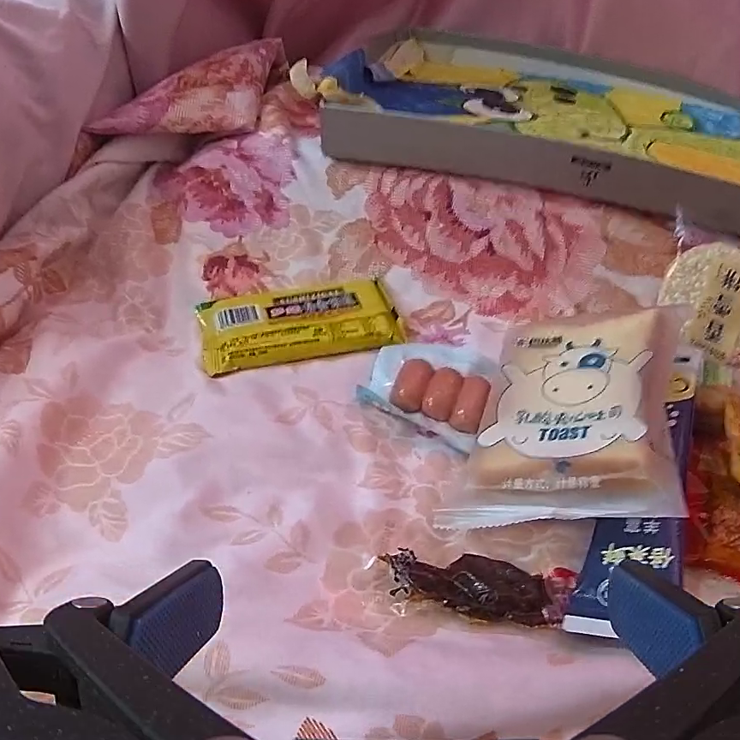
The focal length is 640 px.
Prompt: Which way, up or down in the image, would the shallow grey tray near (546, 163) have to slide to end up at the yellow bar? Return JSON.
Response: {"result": "down"}

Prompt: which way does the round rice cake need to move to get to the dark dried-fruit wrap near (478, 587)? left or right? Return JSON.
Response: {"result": "left"}

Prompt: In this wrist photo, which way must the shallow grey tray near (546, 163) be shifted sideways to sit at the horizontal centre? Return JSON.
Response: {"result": "left"}

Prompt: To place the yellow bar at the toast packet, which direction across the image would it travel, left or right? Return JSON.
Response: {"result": "right"}

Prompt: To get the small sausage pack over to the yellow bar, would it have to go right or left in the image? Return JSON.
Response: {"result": "left"}

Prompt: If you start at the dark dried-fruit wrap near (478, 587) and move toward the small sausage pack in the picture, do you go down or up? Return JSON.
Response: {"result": "up"}

